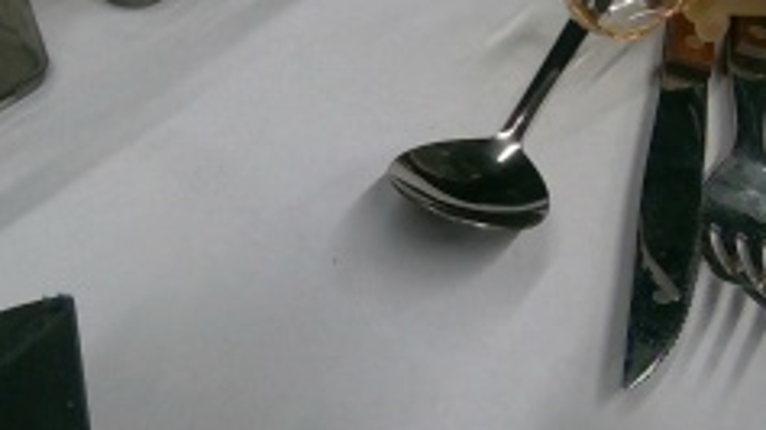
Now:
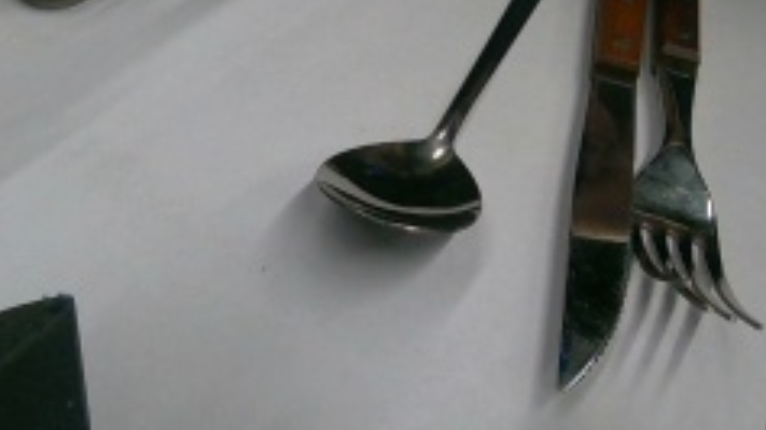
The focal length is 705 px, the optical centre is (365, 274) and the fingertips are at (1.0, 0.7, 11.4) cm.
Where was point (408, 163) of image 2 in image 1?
[478, 160]
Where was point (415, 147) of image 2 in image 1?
[484, 144]
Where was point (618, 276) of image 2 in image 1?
[686, 277]
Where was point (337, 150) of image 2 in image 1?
[408, 146]
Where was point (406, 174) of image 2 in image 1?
[475, 172]
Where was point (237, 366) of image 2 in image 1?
[307, 355]
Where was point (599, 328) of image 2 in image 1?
[664, 328]
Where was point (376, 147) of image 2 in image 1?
[446, 143]
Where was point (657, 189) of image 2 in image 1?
[728, 191]
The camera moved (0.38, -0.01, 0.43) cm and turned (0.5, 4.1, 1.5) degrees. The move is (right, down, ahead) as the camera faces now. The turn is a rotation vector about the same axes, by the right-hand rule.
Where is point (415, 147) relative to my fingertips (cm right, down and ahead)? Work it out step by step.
Same point in image 1: (484, 144)
Lens distortion: small
With the camera's turn undone = (484, 144) rotated by (-0.5, -4.1, -1.5) degrees = (429, 149)
Shift in x = 429 − 415 = 14 px
Pixels from centre = 429 − 365 = 64 px
Depth = (focal length × move right − pixels from centre × move ahead) ÷ shift = (705 × 0.38 − 64 × 0.43) ÷ 14 = (267.9 − 27.52) ÷ 14 = 240.38 ÷ 14 = 17.2 cm
Right of the camera = (x − centre x) × depth ÷ focal length = (415 − 365) × 17.2 ÷ 705 = 1.2 cm
Down from the camera = (y − centre y) × depth ÷ focal length = (147 − 274) × 17.2 ÷ 705 = -3.1 cm
From the fingertips = (right, down, depth) − fingertips = (1.2, -3.1, 17.2) − (1.0, 0.7, 11.4) = (0.2, -3.8, 5.8) cm
Would the fingertips close on that exact spot? no
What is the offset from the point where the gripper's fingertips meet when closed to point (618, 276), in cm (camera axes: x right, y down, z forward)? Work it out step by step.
Same point in image 1: (686, 277)
Lens distortion: small
With the camera's turn undone = (686, 277) rotated by (-0.5, -4.1, -1.5) degrees = (627, 275)
Shift in x = 627 − 618 = 9 px, too small to triangulate
Estimated depth ≈ 15.6 cm
Right of the camera = (x − centre x) × depth ÷ focal length = (618 − 365) × 15.6 ÷ 705 = 5.6 cm
Down from the camera = (y − centre y) × depth ÷ focal length = (276 − 274) × 15.6 ÷ 705 = 0.0 cm
From the fingertips = (right, down, depth) − fingertips = (5.6, 0.0, 15.6) − (1.0, 0.7, 11.4) = (4.6, -0.7, 4.2) cm
Would the fingertips close on that exact spot? no
